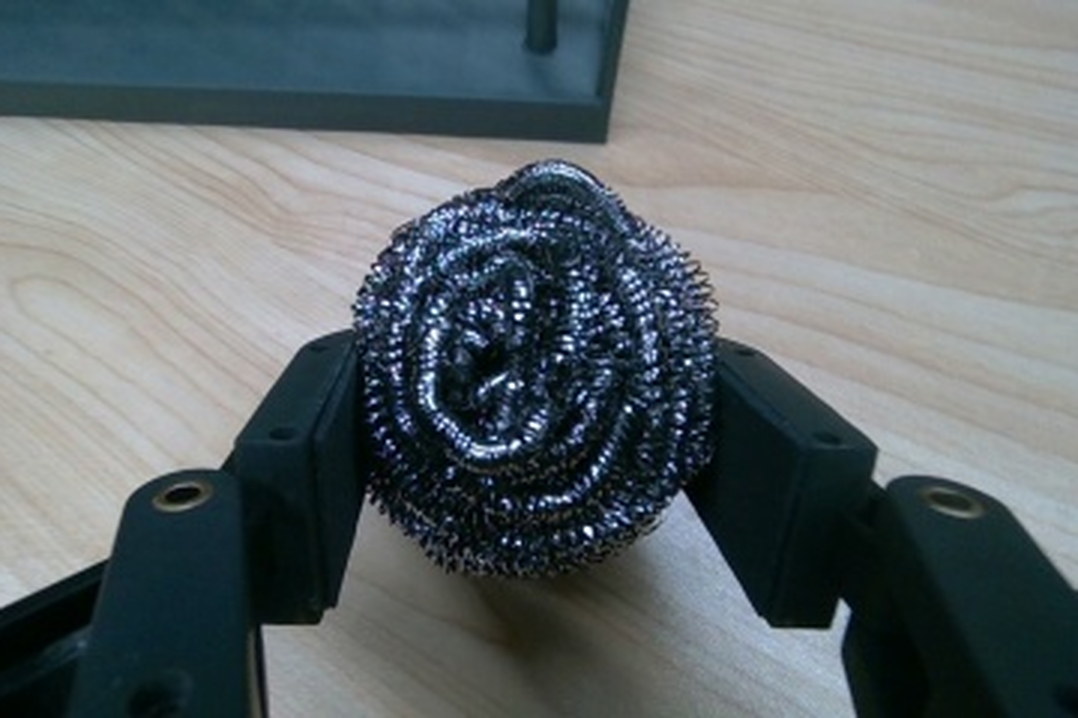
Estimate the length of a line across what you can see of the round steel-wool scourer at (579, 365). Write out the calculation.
Real size ≈ 4.6 cm
Edge pixels: (363, 385), (715, 354)
Size in pixels = √((715 − 363)² + (385 − 354)²) = 353 px
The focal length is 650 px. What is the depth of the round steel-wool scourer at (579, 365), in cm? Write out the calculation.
Depth = focal length × real size / size in pixels = 650 × 4.6 / 353 = 8.5 cm
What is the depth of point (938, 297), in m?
0.15
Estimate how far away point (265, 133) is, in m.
0.19
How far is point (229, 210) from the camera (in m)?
0.17
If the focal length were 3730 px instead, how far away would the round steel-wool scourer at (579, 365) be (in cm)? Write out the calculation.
Depth = focal length × real size / size in pixels = 3730 × 4.6 / 353 = 48.6 cm
